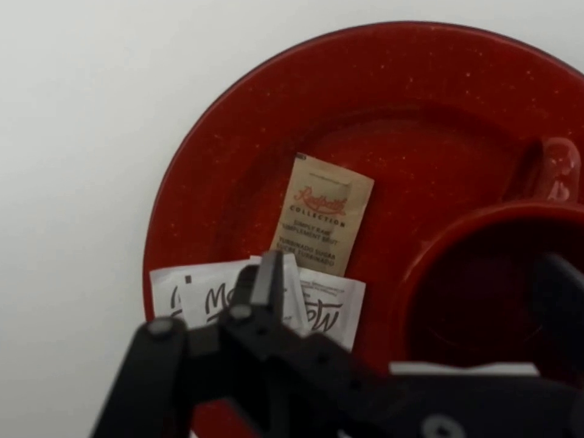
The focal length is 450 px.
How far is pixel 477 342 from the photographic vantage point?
222 mm

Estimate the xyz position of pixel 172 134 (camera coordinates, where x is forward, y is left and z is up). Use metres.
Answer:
(0.253, 0.066, 0.047)

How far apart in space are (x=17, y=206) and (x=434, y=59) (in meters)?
0.26

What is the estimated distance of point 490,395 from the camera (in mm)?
88

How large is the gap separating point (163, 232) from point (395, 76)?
144 millimetres

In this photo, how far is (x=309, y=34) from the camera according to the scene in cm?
22.8

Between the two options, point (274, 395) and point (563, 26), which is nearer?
point (274, 395)

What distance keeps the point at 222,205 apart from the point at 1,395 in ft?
0.69

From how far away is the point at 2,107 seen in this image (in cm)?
27.7

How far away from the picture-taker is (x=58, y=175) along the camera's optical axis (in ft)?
0.90

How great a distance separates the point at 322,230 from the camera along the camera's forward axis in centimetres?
23.7

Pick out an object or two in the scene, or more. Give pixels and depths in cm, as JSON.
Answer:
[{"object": "red plate", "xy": [417, 76], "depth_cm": 20.4}, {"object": "red mug", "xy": [476, 286], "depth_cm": 21.9}]

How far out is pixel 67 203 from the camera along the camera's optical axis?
0.28 metres

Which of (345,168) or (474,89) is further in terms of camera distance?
(345,168)

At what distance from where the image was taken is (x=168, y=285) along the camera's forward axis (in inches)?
9.81

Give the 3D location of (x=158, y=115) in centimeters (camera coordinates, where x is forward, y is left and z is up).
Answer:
(25.4, 7.4, 5.8)

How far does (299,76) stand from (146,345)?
0.15 m
